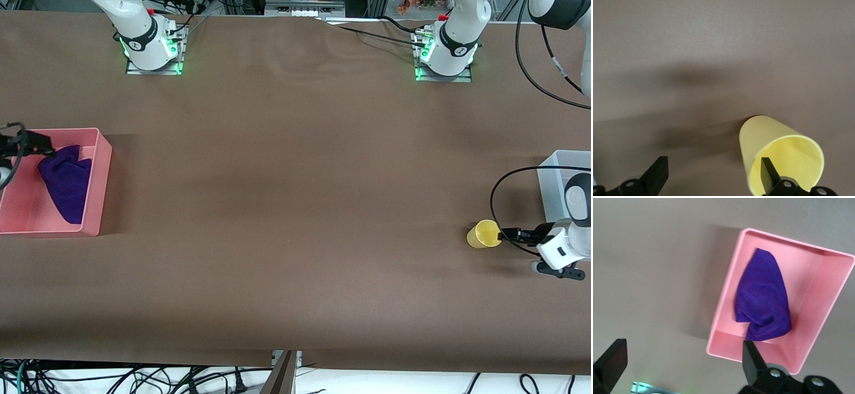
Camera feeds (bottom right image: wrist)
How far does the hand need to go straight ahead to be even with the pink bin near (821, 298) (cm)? 30.1 centimeters
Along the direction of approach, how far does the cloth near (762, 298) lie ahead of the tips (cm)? 34.1 centimeters
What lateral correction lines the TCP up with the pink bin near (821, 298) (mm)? 305 millimeters right
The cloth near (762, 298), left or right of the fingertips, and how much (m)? 0.176 meters right
